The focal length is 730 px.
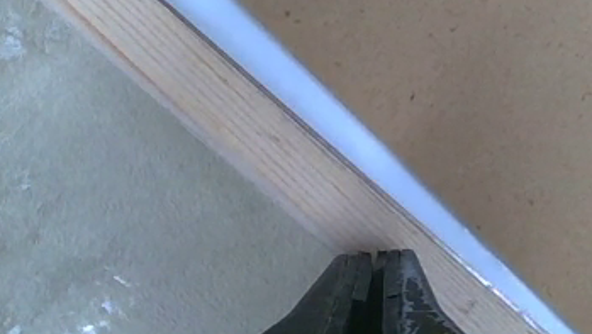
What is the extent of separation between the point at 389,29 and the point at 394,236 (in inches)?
1.76

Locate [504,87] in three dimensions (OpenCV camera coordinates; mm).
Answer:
(47, -18, 158)

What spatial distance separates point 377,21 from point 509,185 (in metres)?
0.05

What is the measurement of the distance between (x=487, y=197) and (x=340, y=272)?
1.96 inches

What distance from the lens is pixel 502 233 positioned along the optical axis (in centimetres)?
16.4

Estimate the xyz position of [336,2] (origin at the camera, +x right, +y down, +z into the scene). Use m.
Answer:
(0.009, -0.035, 0.155)

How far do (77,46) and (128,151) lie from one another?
2.4 centimetres

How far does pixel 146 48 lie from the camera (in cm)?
15.0

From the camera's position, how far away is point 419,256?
0.520 ft

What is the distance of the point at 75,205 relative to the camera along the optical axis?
0.539 feet

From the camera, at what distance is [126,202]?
165 millimetres

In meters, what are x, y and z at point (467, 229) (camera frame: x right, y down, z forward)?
(0.040, 0.014, 0.164)

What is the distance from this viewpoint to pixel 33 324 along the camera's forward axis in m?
0.17

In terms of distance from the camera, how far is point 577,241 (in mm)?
164

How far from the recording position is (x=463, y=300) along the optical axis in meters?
0.16

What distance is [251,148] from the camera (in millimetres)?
153

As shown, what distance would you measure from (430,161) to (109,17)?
73mm

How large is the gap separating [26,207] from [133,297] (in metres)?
0.03
